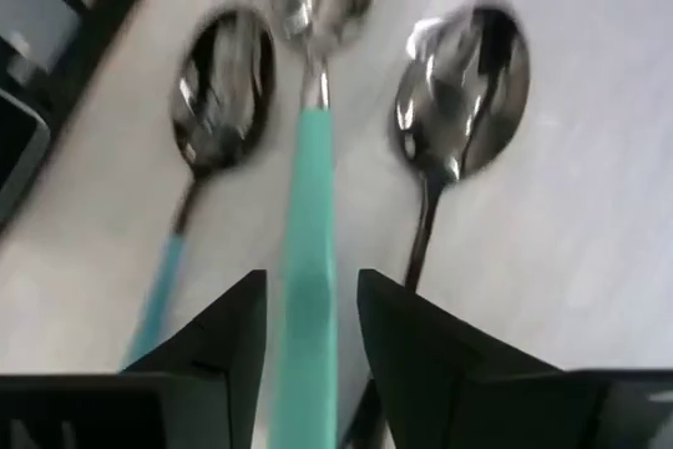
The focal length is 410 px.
**Question:** For this frame, decide whether the end effector is aligned with the blue-teal handle @ (160, 297) to within 3 cm. Yes or no?
**Answer:** No.

**Question:** In this image, is the teal-handled spoon @ (308, 237) less than 4 cm from the tips of the fingers? Yes or no?
**Answer:** Yes.

**Question:** I'm trying to aim at the all-dark spoon @ (454, 112) — tell me the sideways and up/down shift.
**Answer:** Right by 3.9 cm, then up by 4.5 cm.

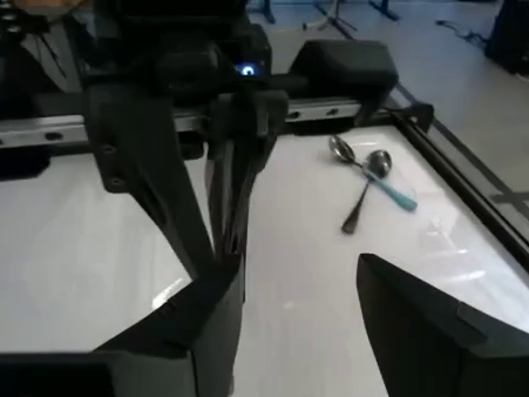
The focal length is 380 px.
**Question:** In this image, is the handle @ (354, 214) less than 20 cm from the tips of the fingers? Yes or no?
**Answer:** No.

